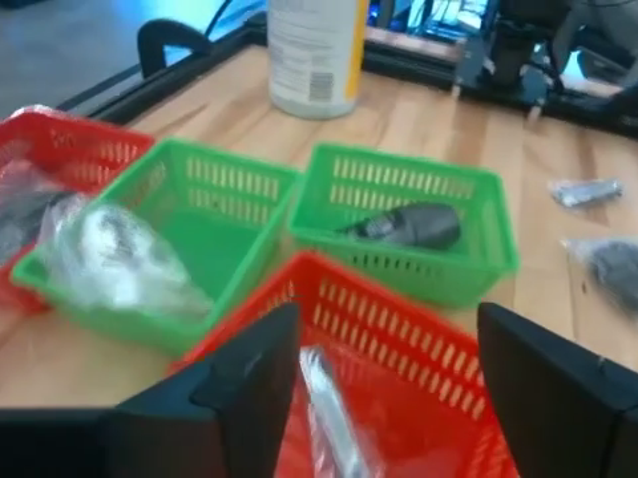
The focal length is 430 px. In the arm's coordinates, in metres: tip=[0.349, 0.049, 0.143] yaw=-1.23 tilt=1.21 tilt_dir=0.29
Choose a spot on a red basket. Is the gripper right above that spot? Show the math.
Red basket: at (402, 357)
Going straight down, the gripper lands: below the image
Offset right in the image ≈ 0.032 m
Offset up in the image ≈ 0.080 m
Image right, in the arm's axes = (cos(yaw), sin(yaw)) = (cos(-1.23), sin(-1.23)) = (0.334, -0.942)
Image up, in the arm's axes = (-sin(yaw), cos(yaw)) = (0.942, 0.334)
Move = offset right × image right + offset up × image up = 0.032 × (0.334, -0.942) + 0.080 × (0.942, 0.334) = (0.086, -0.003) m
Goal = tip + move = (0.349, 0.049) + (0.086, -0.003) = (0.435, 0.046) m
Distance to move = √(0.086² + (-0.003)²) = 0.086 m
Lined up (within 0.02 m)? 0.086 ≥ 0.02, so no
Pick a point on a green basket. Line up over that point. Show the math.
Green basket: at (210, 197)
Going straight down, the gripper lands: below the image
Offset right in the image ≈ -0.114 m
Offset up in the image ≈ 0.216 m
Image right, in the arm's axes = (cos(yaw), sin(yaw)) = (cos(-1.23), sin(-1.23)) = (0.334, -0.942)
Image up, in the arm's axes = (-sin(yaw), cos(yaw)) = (0.942, 0.334)
Move = offset right × image right + offset up × image up = -0.114 × (0.334, -0.942) + 0.216 × (0.942, 0.334) = (0.165, 0.180) m
Goal = tip + move = (0.349, 0.049) + (0.165, 0.180) = (0.514, 0.229) m
Distance to move = √(0.165² + 0.180²) = 0.244 m
Lined up already (within 0.02 m)? 0.244 ≥ 0.02, so no
